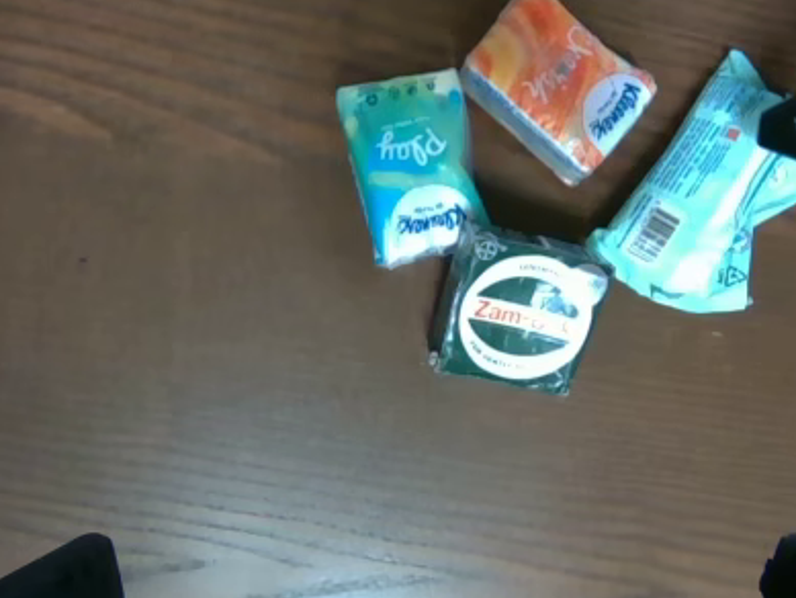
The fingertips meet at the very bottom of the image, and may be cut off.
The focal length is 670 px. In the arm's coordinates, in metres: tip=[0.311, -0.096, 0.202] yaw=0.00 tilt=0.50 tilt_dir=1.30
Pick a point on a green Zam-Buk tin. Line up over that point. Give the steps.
Green Zam-Buk tin: at (526, 283)
Where the gripper would land: (368, 422)
Error right in the image ≈ 0.062 m
Error up in the image ≈ 0.061 m
Image right, in the arm's axes = (cos(yaw), sin(yaw)) = (cos(0.00), sin(0.00)) = (1.000, 0.000)
Image up, in the arm's axes = (-sin(yaw), cos(yaw)) = (0.000, 1.000)
Move = error right × image right + error up × image up = 0.062 × (1.000, 0.000) + 0.061 × (0.000, 1.000) = (0.062, 0.061) m
Target = tip + move = (0.311, -0.096) + (0.062, 0.061) = (0.373, -0.035) m
Distance to move = √(0.062² + 0.061²) = 0.087 m
Already lined up (within 0.02 m)? 0.087 ≥ 0.02, so no
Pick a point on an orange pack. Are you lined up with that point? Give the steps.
Orange pack: at (567, 95)
Where the gripper would land: (368, 422)
Error right in the image ≈ 0.081 m
Error up in the image ≈ 0.143 m
Image right, in the arm's axes = (cos(yaw), sin(yaw)) = (cos(0.00), sin(0.00)) = (1.000, 0.000)
Image up, in the arm's axes = (-sin(yaw), cos(yaw)) = (0.000, 1.000)
Move = error right × image right + error up × image up = 0.081 × (1.000, 0.000) + 0.143 × (0.000, 1.000) = (0.081, 0.143) m
Target = tip + move = (0.311, -0.096) + (0.081, 0.143) = (0.392, 0.047) m
Distance to move = √(0.081² + 0.143²) = 0.164 m
Lined up (within 0.02 m)? 0.164 ≥ 0.02, so no
